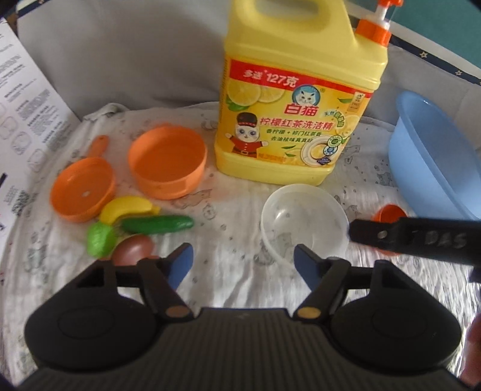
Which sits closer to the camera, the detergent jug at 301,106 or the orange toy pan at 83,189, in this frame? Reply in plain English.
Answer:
Weighing the detergent jug at 301,106 against the orange toy pan at 83,189 for camera distance, the nearer is the detergent jug.
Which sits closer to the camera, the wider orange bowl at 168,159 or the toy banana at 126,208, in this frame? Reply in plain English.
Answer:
Weighing the wider orange bowl at 168,159 against the toy banana at 126,208 for camera distance, the nearer is the toy banana.
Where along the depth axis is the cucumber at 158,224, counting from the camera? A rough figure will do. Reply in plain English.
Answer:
The distance from the camera to the cucumber at 158,224 is 21 cm.
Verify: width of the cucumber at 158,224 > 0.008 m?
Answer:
Yes.
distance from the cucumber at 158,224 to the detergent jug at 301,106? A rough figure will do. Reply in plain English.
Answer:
The detergent jug at 301,106 lies at a distance from the cucumber at 158,224 of about 18 cm.
